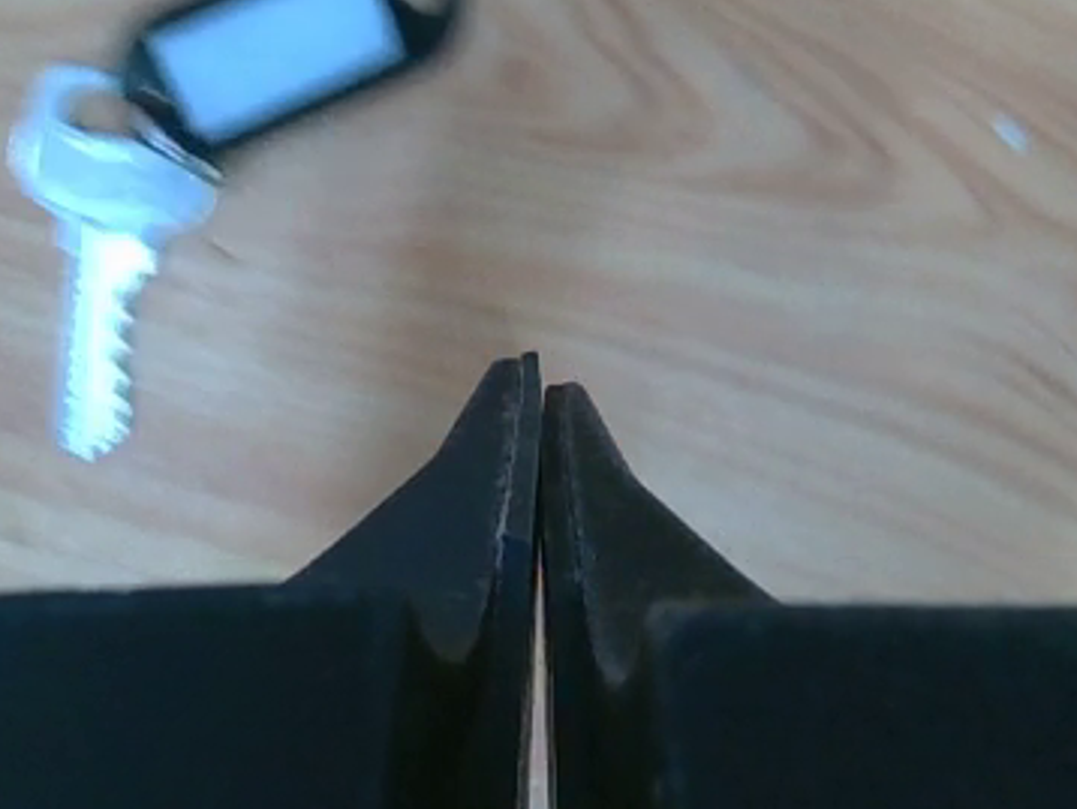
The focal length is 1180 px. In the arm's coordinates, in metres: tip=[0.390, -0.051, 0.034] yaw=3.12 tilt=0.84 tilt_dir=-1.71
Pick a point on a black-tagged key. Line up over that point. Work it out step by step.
Black-tagged key: at (350, 13)
Spot straight below the gripper: (524, 380)
Offset right in the picture: about -0.025 m
Offset up in the picture: about 0.050 m
Picture right, in the arm's axes = (cos(yaw), sin(yaw)) = (cos(3.12), sin(3.12)) = (-1.000, 0.022)
Picture up, in the arm's axes = (-sin(yaw), cos(yaw)) = (-0.022, -1.000)
Move = offset right * picture right + offset up * picture up = -0.025 * (-1.000, 0.022) + 0.050 * (-0.022, -1.000) = (0.024, -0.051) m
Target = tip + move = (0.390, -0.051) + (0.024, -0.051) = (0.414, -0.102) m
Distance to move = sqrt(0.024^2 + (-0.051)^2) = 0.056 m
Lined up already (within 0.02 m)? 0.056 >= 0.02, so no
